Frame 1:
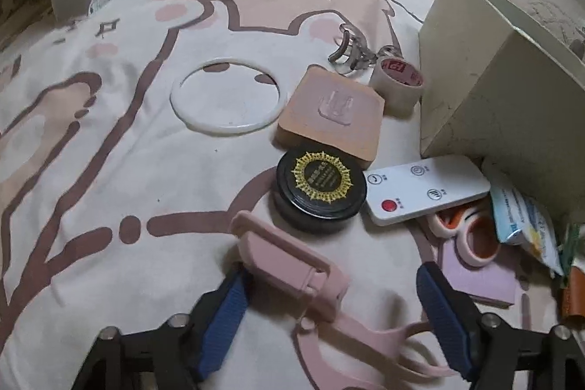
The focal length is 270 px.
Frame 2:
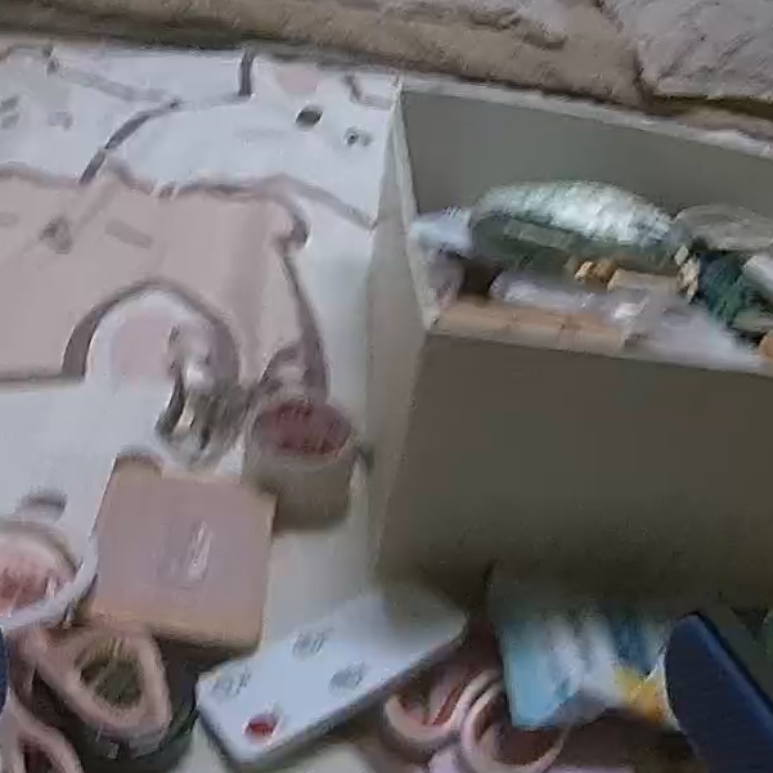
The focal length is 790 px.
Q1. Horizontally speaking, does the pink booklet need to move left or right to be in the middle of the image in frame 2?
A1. right

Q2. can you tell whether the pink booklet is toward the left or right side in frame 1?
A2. right

